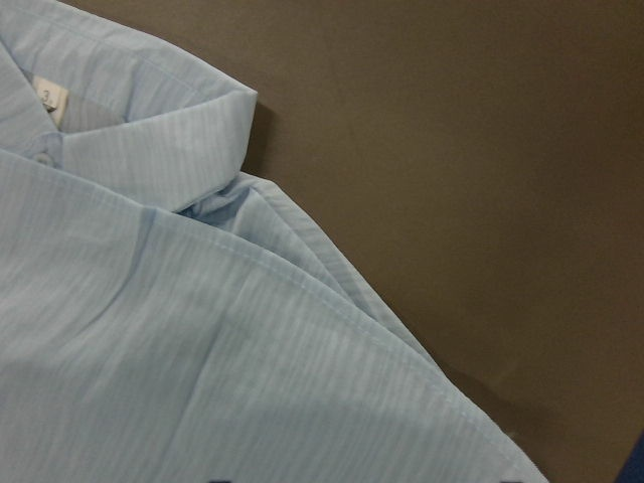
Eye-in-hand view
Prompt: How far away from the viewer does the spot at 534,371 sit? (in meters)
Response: Depth: 0.185 m.

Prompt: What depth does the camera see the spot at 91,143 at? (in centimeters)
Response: I'd estimate 22.9 cm.

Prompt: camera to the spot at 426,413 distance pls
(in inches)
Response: Roughly 7.2 in.

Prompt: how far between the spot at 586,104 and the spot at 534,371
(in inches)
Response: Just about 4.3 in.

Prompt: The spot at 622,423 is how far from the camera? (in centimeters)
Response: Close to 17.8 cm.

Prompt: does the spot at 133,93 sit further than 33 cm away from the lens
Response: No

